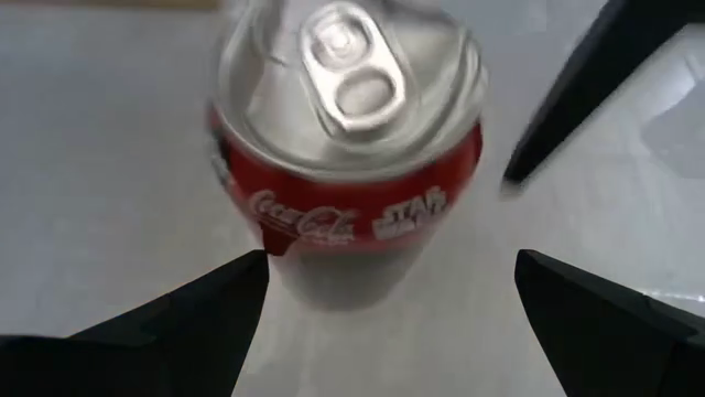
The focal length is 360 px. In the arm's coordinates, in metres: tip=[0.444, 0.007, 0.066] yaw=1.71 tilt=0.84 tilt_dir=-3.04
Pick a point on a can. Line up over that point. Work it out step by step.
Can: pixel (310, 174)
Going straight down, the gripper lands at: (370, 311)
Gap right in the image ≈ -0.023 m
Gap up in the image ≈ 0.012 m
Image right, in the arm's axes = (cos(yaw), sin(yaw)) = (cos(1.71), sin(1.71)) = (-0.139, 0.990)
Image up, in the arm's axes = (-sin(yaw), cos(yaw)) = (-0.990, -0.139)
Move = gap right * image right + gap up * image up = -0.023 * (-0.139, 0.990) + 0.012 * (-0.990, -0.139) = (-0.009, -0.024) m
Target = tip + move = (0.444, 0.007) + (-0.009, -0.024) = (0.435, -0.017) m
Length of the move = sqrt((-0.009)^2 + (-0.024)^2) = 0.026 m
Lined up already (within 0.02 m)? 0.026 >= 0.02, so no
